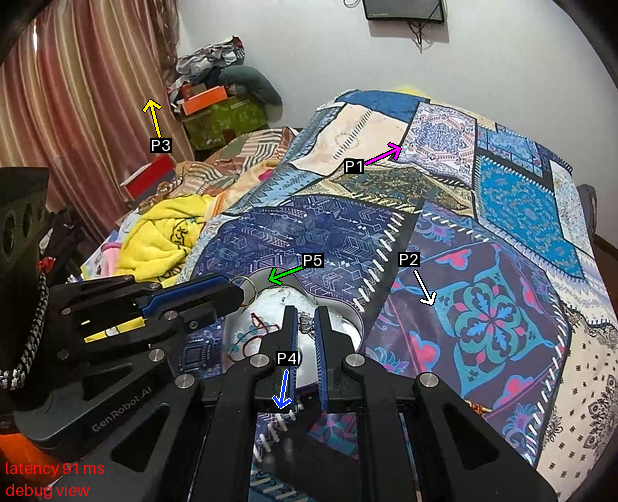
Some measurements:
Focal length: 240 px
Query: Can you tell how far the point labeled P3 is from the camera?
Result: approx. 1.205 meters
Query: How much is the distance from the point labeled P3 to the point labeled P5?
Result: approx. 1.867 meters
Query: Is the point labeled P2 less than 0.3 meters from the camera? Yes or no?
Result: yes
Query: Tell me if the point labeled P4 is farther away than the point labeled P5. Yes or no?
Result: no
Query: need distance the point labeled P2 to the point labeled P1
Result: approx. 0.395 meters
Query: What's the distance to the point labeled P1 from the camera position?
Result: approx. 0.438 meters
